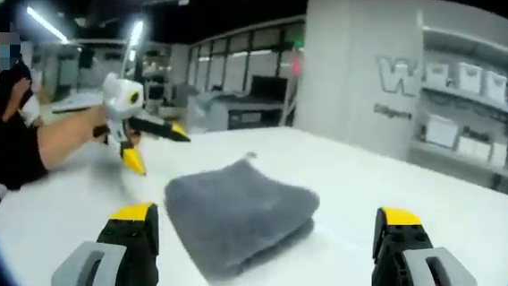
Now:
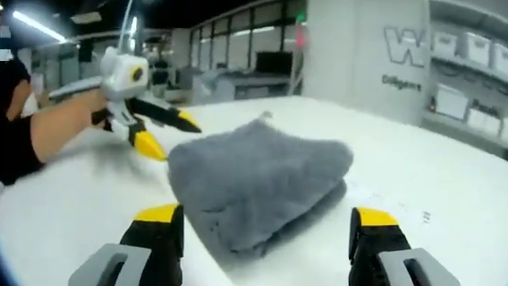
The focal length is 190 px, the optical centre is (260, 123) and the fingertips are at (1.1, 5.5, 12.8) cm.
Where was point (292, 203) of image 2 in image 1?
[263, 236]
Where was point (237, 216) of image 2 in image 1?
[219, 242]
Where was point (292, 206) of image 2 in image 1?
[263, 239]
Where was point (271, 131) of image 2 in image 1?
[254, 172]
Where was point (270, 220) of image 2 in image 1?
[246, 248]
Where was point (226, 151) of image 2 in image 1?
[214, 188]
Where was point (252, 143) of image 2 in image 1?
[237, 182]
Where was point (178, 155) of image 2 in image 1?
[173, 188]
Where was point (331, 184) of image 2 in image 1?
[299, 222]
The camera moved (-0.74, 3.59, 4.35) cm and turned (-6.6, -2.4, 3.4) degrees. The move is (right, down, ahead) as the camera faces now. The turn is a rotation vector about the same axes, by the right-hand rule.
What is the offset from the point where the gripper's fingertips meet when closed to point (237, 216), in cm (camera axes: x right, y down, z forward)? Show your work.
In image 1: (219, 242)
Lens distortion: too large to triangulate
Depth by eye ≈ 13.7 cm
Right of the camera ≈ -1.9 cm
Down from the camera ≈ 7.4 cm
From the fingertips = (right, down, depth) - fingertips = (-1.9, 7.4, 13.7) - (1.1, 5.5, 12.8) = (-3.0, 1.9, 0.9) cm
Is that point where the fingertips would close? no
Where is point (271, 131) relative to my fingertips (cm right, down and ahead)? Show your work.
In image 1: (254, 172)
Lens distortion: too large to triangulate
Depth by eye ≈ 26.8 cm
Right of the camera = (x - centre x) · depth / focal length = (271 - 260) · 26.8 / 190 = 1.6 cm
Down from the camera = (y - centre y) · depth / focal length = (131 - 123) · 26.8 / 190 = 1.1 cm
From the fingertips = (right, down, depth) - fingertips = (1.6, 1.1, 26.8) - (1.1, 5.5, 12.8) = (0.5, -4.4, 14.0) cm
Is that point where the fingertips would close? no
